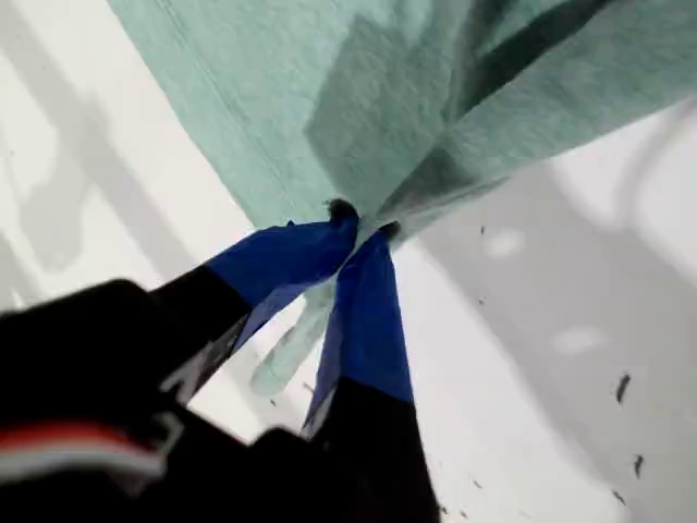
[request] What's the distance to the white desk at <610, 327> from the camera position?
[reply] Around 15.2 cm
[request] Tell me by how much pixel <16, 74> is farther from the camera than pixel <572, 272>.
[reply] Around 10.4 cm
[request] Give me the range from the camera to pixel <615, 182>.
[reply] Around 13.3 cm
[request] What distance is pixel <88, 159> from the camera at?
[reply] Around 25.8 cm
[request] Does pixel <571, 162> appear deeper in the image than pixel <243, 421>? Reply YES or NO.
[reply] NO
